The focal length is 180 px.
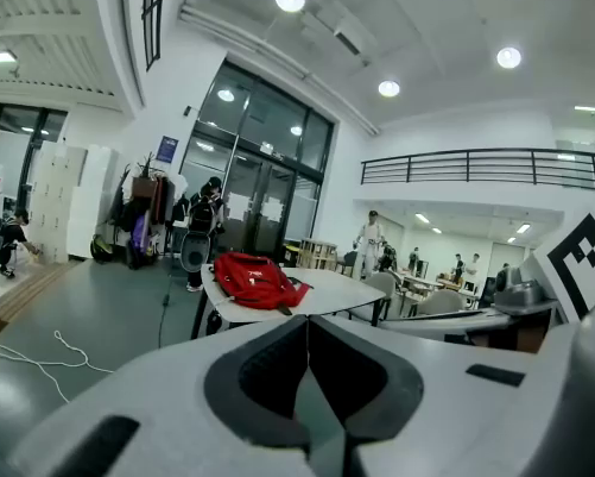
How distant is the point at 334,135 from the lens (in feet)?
15.236

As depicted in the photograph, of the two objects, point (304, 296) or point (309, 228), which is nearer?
point (304, 296)

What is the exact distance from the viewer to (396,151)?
439.5cm

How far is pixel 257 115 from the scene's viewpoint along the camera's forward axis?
353.4 centimetres

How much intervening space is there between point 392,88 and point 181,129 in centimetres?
469.2

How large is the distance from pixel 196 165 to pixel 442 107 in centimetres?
593.1

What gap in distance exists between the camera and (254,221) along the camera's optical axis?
3.958 metres

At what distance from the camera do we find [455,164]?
3095mm

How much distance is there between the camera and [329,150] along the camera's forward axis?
4.707 metres

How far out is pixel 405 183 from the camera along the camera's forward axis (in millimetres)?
4149

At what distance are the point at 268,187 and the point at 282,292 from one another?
356.1 cm

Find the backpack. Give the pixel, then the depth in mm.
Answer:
(255, 280), 806 mm

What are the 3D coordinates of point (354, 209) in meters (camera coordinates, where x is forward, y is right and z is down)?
(5.249, 1.735, -0.864)

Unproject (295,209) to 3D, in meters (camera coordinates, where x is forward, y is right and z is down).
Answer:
(4.564, -0.063, -0.734)

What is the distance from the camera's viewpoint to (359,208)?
5384mm

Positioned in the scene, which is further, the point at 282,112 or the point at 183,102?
the point at 282,112

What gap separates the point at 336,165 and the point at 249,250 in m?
3.191

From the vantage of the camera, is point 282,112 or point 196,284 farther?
point 282,112
